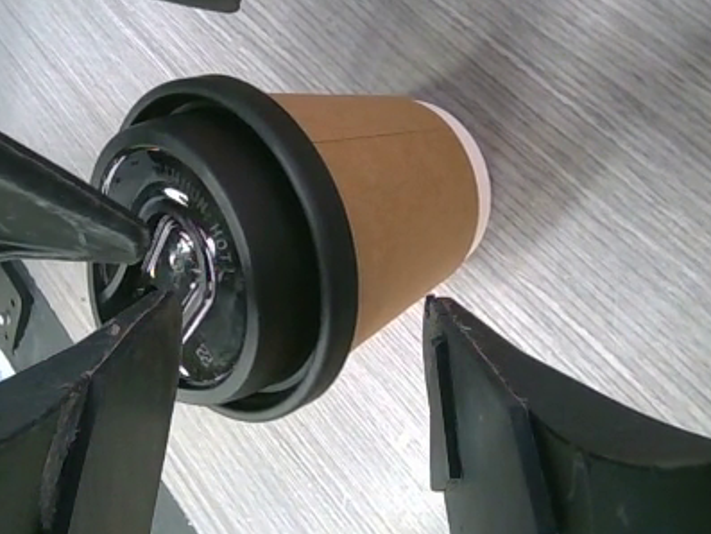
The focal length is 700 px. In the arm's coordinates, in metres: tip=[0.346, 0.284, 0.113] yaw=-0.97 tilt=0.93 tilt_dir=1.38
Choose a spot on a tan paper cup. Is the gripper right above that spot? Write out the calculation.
Tan paper cup: at (405, 163)
Where the gripper would land: (304, 307)
Offset right in the image: about -0.007 m, after correcting for the viewing angle (in raw pixels, the point is right of the landing spot)
Offset up in the image: about 0.025 m
Image right, in the arm's axes = (cos(yaw), sin(yaw)) = (cos(-0.97), sin(-0.97)) = (0.565, -0.825)
Image up, in the arm's axes = (-sin(yaw), cos(yaw)) = (0.825, 0.565)
Move = offset right * image right + offset up * image up = -0.007 * (0.565, -0.825) + 0.025 * (0.825, 0.565) = (0.017, 0.020) m
Goal = tip + move = (0.346, 0.284) + (0.017, 0.020) = (0.363, 0.304) m
Distance to move = sqrt(0.017^2 + 0.020^2) = 0.026 m
Lined up (within 0.02 m)? 0.026 >= 0.02, so no
